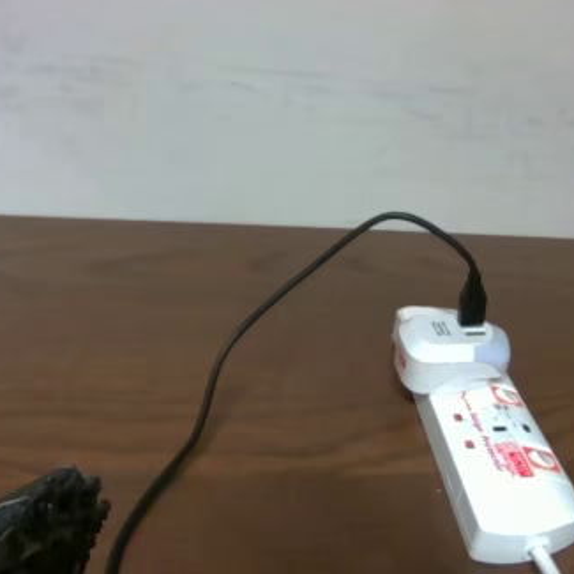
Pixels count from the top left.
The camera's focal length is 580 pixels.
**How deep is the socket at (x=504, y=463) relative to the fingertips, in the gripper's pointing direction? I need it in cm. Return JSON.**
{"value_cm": 17.0}

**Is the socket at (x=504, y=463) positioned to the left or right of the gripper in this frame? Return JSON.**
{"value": "right"}

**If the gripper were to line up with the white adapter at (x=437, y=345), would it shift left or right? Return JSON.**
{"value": "right"}

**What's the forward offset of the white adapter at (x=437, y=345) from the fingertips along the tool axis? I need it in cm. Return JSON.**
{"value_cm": 23.6}

